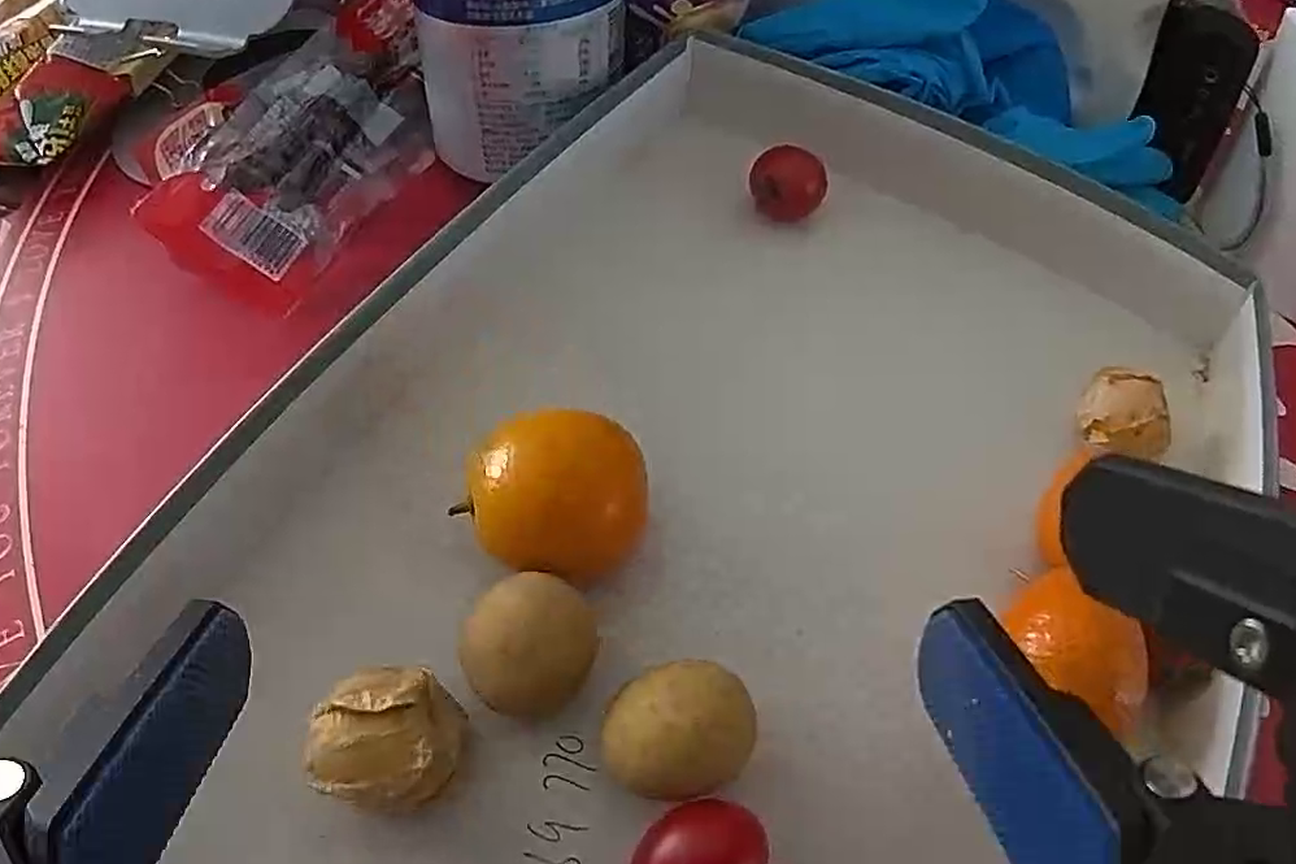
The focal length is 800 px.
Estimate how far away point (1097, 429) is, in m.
0.169
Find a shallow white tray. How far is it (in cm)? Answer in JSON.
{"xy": [862, 339], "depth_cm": 20.2}
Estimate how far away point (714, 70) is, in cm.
24.5
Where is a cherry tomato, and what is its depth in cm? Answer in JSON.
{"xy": [700, 855], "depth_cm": 10.8}
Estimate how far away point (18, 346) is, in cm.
21.4
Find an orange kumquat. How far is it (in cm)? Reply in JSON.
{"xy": [557, 495], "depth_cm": 14.3}
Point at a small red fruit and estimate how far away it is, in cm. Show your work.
Position in the image: (787, 179)
Edge pixels: (788, 144), (788, 224)
Apparent size = 224 - 144 = 80 px
Actual size ≈ 2.3 cm
Depth = focal length × actual size / apparent size = 800 × 2.3 / 80 = 23.0 cm
